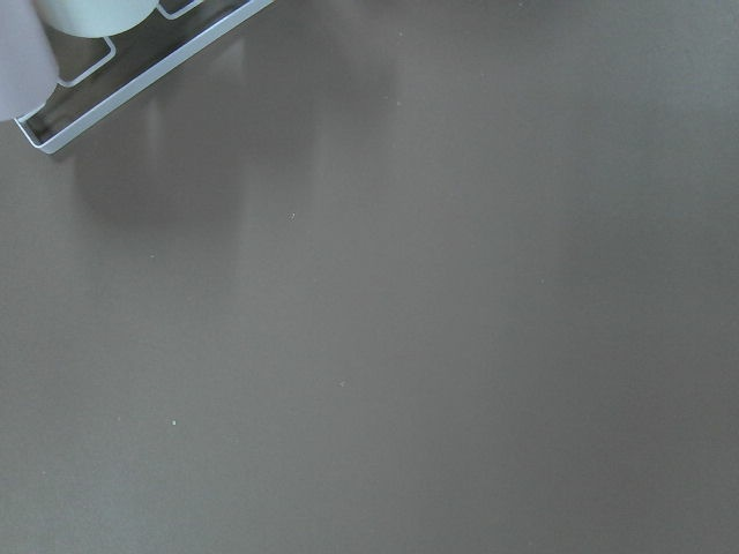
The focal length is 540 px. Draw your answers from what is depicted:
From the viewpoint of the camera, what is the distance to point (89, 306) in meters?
0.370

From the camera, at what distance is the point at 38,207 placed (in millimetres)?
374

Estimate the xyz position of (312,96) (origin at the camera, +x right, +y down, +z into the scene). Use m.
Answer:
(-0.041, -0.131, 0.384)

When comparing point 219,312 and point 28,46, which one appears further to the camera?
point 219,312

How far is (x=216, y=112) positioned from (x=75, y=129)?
0.098 metres

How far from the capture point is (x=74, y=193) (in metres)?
0.376

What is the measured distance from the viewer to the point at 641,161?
1.265 feet

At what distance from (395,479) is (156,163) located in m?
0.275

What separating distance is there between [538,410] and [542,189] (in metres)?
0.155

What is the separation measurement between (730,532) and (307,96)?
42.2 centimetres

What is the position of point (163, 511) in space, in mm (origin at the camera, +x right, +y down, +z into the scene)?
(-139, 156, 360)

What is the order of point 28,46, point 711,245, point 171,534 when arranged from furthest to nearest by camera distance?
point 711,245 → point 171,534 → point 28,46

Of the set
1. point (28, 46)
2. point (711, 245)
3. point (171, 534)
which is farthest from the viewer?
point (711, 245)

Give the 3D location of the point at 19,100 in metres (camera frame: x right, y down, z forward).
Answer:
(-0.190, -0.097, 0.289)

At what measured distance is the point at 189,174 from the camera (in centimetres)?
37.8

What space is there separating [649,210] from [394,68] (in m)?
0.209

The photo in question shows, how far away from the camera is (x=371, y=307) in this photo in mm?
373

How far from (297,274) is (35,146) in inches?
7.87

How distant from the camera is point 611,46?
391 mm

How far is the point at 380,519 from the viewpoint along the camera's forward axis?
0.362 m

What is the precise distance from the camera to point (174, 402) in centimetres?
36.6

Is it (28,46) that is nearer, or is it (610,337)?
(28,46)
